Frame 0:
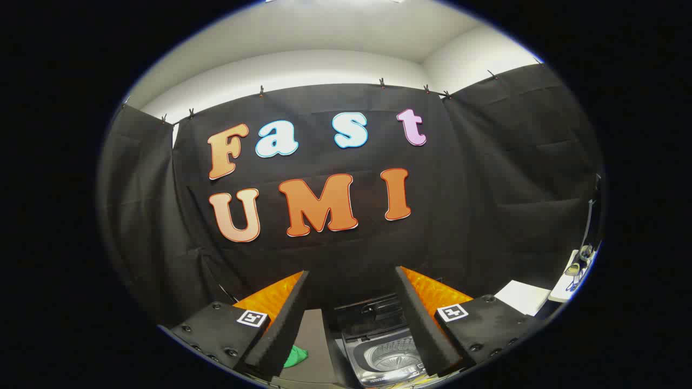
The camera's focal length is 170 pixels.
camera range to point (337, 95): 0.914 metres.
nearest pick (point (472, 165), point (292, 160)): Point (292, 160).
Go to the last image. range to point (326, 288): 0.901 metres.
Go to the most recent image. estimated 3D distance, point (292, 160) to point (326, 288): 0.857 metres.
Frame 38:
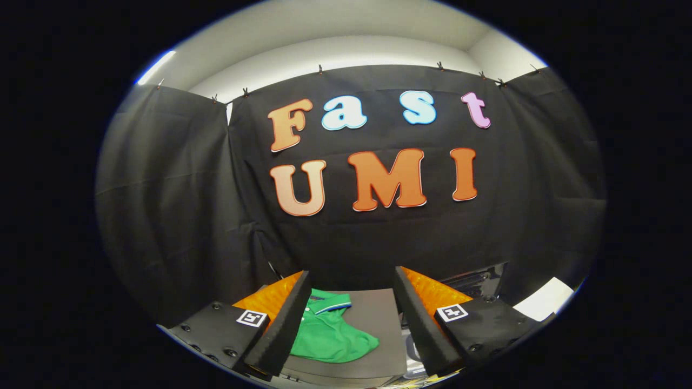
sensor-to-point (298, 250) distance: 0.963 metres.
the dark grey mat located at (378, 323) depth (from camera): 0.287 metres.
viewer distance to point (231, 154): 0.813 metres.
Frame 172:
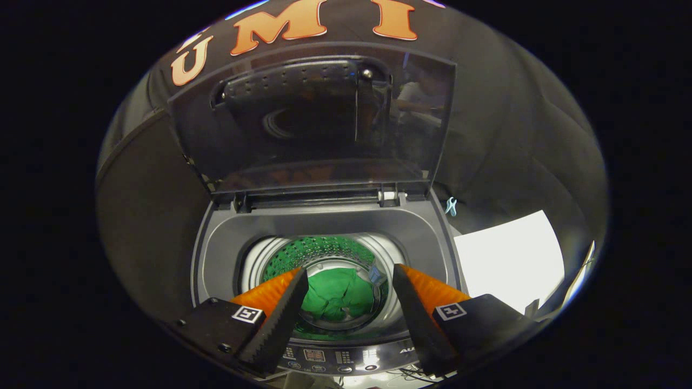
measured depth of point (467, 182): 0.921 metres.
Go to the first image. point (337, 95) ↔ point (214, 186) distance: 0.964 metres.
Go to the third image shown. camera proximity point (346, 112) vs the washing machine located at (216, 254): Point (346, 112).
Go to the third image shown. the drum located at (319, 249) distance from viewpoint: 0.312 metres.
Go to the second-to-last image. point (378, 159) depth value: 0.838 metres.
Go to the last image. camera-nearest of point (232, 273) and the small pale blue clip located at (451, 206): Point (232, 273).
